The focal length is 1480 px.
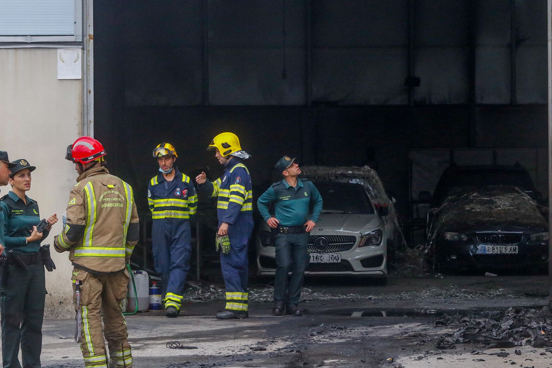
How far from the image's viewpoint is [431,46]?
39.7 m

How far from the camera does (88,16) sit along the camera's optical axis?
54.0 ft

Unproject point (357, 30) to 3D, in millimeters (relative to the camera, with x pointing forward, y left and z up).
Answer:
(39383, -2173, 4088)

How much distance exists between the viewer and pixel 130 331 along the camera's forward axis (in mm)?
14731

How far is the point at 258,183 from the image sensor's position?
39.4m

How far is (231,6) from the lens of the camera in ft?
129

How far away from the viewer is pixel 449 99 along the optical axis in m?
39.9

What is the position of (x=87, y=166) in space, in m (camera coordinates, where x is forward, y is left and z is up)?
(10.85, 1.38, 0.13)

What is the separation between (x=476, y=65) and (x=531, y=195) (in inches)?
551

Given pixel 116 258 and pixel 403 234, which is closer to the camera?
pixel 116 258

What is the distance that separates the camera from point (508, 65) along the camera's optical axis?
1564 inches

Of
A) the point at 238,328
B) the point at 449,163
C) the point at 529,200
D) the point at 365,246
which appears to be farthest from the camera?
the point at 449,163

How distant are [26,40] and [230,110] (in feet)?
76.6

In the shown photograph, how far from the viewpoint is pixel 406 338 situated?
13.8m

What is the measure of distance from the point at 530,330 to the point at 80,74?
5851mm

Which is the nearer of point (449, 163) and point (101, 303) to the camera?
point (101, 303)

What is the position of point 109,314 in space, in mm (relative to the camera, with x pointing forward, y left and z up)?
(10607, 1190, -932)

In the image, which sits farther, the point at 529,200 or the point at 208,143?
the point at 208,143

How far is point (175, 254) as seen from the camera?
54.6ft

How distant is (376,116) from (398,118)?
0.62 meters

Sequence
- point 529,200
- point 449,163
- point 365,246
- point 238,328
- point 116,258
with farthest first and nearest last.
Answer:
point 449,163 > point 529,200 > point 365,246 > point 238,328 > point 116,258

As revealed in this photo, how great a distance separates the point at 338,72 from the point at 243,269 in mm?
23612

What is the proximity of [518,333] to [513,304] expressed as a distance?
4.69 metres
